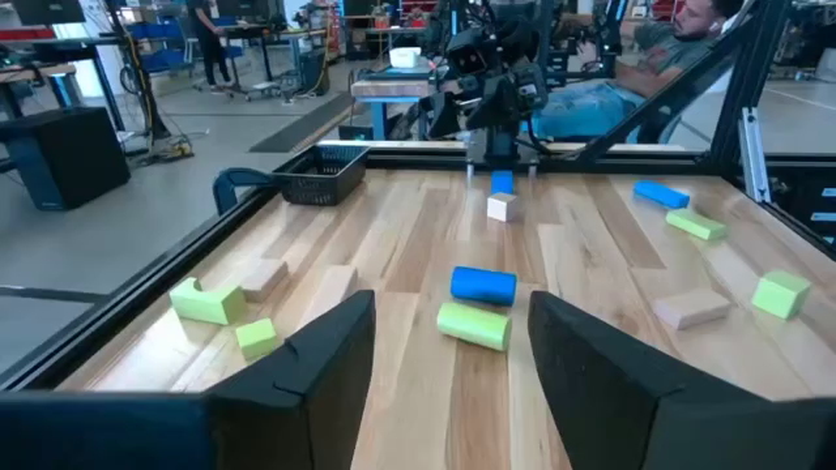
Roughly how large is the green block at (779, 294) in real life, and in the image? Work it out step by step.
Real size ~ 4.2 cm
Endpoints: (772, 313), (789, 273)
Size in pixels = sqrt((789 - 772)**2 + (313 - 273)**2) = 43 px
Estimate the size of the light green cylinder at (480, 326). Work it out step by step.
Real size ~ 6.3 cm
Endpoints: (439, 314), (508, 335)
Size in pixels = sqrt((508 - 439)**2 + (335 - 314)**2) = 72 px
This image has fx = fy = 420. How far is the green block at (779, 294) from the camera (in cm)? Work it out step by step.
Depth = focal length * real size / size in pixels = 420 * 4.2 / 43 = 41.0 cm
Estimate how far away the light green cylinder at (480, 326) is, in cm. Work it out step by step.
Depth = focal length * real size / size in pixels = 420 * 6.3 / 72 = 36.8 cm
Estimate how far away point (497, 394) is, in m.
0.33
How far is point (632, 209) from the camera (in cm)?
60.6
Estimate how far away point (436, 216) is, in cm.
61.0
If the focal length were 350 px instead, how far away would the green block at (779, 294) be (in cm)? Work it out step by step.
Depth = focal length * real size / size in pixels = 350 * 4.2 / 43 = 34.2 cm
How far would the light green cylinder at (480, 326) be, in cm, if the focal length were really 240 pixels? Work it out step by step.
Depth = focal length * real size / size in pixels = 240 * 6.3 / 72 = 21.0 cm
